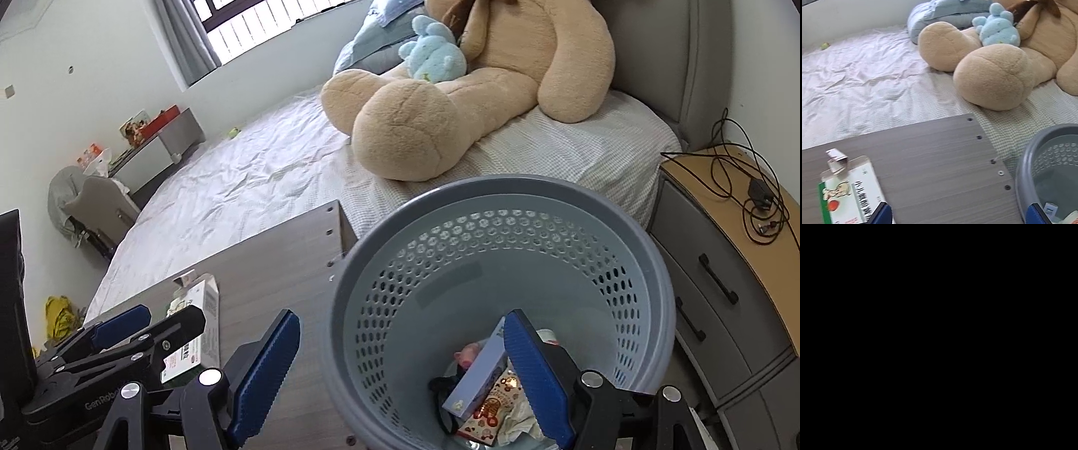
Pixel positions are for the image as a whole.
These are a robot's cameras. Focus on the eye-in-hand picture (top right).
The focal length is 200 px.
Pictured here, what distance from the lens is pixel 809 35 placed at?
139.3cm

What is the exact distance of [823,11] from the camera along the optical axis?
133.6 cm

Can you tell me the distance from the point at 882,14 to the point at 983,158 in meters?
1.621

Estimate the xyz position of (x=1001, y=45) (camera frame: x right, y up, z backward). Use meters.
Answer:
(0.137, 0.161, -0.440)

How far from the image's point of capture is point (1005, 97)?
0.441m

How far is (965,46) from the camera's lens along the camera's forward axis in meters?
0.691

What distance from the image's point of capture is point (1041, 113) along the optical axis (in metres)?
0.543

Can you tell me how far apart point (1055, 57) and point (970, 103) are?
1.489 ft

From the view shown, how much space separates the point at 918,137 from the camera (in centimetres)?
31.1

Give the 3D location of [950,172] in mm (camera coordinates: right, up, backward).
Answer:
(13, -79, -255)

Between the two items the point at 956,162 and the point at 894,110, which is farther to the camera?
the point at 894,110

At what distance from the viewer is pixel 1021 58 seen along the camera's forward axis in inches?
16.28

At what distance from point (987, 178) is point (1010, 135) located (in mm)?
256

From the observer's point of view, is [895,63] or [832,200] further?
[895,63]

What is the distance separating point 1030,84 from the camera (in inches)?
17.37

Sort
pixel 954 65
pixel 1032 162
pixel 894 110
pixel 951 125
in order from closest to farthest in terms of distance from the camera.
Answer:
pixel 1032 162
pixel 951 125
pixel 894 110
pixel 954 65

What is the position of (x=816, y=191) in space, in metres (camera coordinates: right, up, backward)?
(-0.181, -0.103, -0.232)

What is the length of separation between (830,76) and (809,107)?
23.6 cm

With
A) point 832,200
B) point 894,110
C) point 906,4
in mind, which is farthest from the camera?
point 906,4

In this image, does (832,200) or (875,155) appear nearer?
(832,200)

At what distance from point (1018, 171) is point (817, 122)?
55.7 centimetres

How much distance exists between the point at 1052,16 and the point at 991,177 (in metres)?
0.768

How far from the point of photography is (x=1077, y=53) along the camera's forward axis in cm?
62.2
